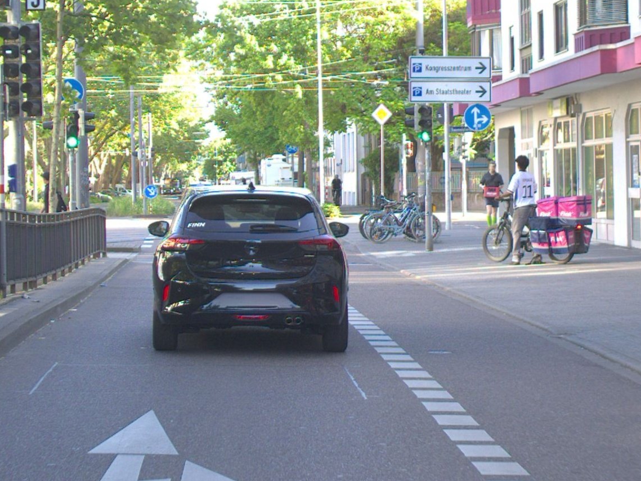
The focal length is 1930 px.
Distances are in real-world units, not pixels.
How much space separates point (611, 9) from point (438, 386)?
86.3 ft

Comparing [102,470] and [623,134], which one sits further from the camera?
[623,134]

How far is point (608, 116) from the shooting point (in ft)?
143

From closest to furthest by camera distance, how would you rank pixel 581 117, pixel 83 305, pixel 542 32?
pixel 83 305, pixel 581 117, pixel 542 32

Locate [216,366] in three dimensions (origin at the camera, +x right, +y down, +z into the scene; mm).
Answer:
(-832, 1007, 15468)

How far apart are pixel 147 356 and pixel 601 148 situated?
2931cm

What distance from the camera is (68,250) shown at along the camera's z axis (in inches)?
1071

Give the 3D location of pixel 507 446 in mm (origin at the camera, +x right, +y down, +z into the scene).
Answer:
(1079, 1181, 11204)

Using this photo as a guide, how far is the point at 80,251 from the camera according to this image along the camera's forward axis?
95.5 ft

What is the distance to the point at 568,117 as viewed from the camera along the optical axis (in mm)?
48309

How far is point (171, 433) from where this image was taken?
11.4m

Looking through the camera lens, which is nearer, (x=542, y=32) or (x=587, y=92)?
(x=587, y=92)

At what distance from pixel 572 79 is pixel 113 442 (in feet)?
100

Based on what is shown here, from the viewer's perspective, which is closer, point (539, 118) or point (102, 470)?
point (102, 470)

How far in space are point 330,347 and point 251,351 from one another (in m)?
0.77

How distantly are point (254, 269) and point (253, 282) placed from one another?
0.38 feet

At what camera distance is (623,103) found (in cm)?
4151

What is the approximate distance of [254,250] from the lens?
15853mm

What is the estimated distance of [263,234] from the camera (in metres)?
15.9

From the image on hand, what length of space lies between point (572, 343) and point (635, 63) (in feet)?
58.8

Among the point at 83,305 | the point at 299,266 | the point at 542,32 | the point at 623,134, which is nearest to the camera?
the point at 299,266

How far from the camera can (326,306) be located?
15723 millimetres

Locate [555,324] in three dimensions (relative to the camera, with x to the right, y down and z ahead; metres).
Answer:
(2.46, 0.86, 20.21)
